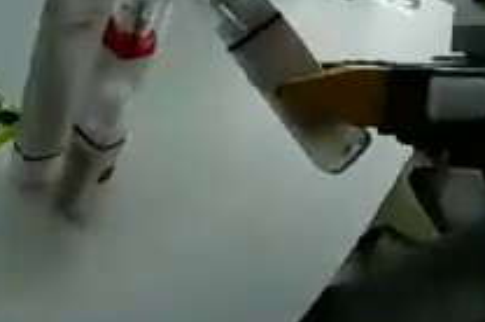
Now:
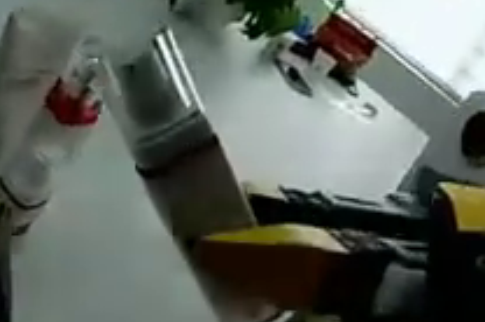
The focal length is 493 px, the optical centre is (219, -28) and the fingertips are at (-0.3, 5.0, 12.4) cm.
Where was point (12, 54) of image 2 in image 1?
out of view
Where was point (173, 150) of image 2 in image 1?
[253, 22]
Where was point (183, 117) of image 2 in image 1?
[253, 0]
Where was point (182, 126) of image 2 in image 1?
[255, 3]
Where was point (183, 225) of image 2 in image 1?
[270, 80]
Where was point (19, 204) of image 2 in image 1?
[97, 146]
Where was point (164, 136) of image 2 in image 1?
[243, 12]
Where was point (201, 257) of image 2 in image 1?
[288, 102]
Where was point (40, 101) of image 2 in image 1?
[98, 42]
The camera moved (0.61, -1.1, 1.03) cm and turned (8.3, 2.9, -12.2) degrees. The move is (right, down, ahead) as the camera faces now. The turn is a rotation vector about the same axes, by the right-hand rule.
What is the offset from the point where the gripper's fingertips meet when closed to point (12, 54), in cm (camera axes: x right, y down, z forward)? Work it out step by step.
In image 1: out of view, so can't triangulate
Depth ≈ 25.5 cm
Right of the camera ≈ -11.5 cm
Down from the camera ≈ 4.6 cm
From the fingertips = (right, down, depth) - fingertips = (-11.5, 4.6, 25.5) - (-0.3, 5.0, 12.4) = (-11.2, -0.4, 13.1) cm
Between the fingers? no
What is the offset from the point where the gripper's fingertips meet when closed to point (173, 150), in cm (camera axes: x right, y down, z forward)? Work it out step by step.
In image 1: (253, 22)
Lens distortion: too large to triangulate
Depth ≈ 14.4 cm
Right of the camera ≈ -1.4 cm
Down from the camera ≈ 5.4 cm
From the fingertips = (right, down, depth) - fingertips = (-1.4, 5.4, 14.4) - (-0.3, 5.0, 12.4) = (-1.1, 0.4, 2.0) cm
Between the fingers? no
